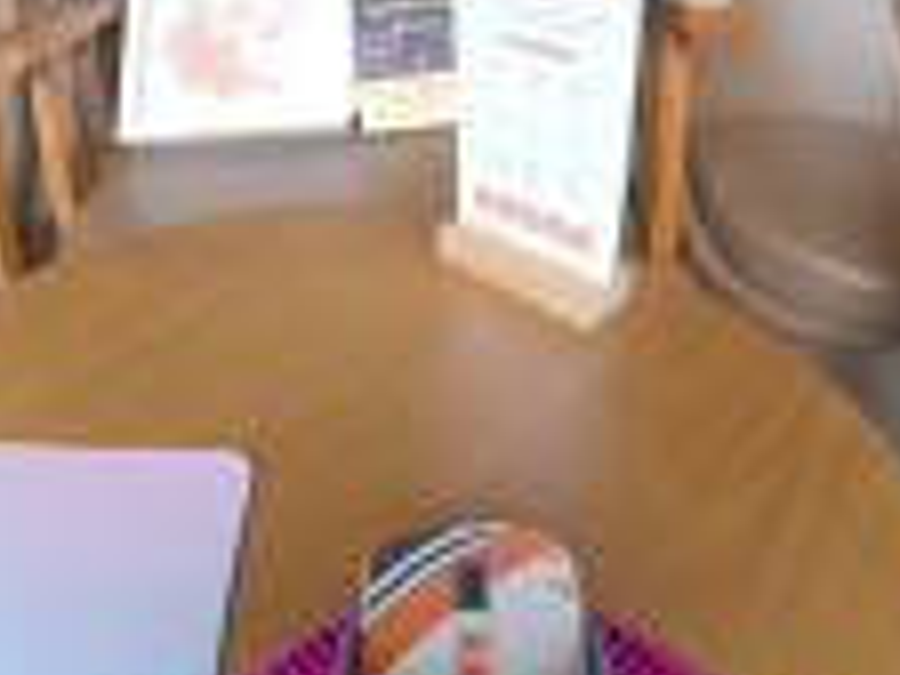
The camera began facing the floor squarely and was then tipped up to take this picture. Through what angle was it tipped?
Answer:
50 deg
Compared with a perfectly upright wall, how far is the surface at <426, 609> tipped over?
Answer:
85 deg
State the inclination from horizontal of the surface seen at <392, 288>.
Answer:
0 deg
